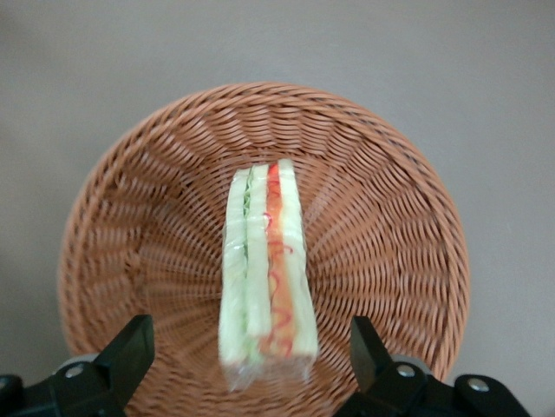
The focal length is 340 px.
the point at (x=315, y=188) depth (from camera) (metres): 0.272
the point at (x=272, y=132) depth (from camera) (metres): 0.253
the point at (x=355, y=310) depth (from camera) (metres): 0.282
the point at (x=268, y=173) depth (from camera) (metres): 0.246
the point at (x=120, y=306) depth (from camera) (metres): 0.271
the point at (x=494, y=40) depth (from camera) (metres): 0.269
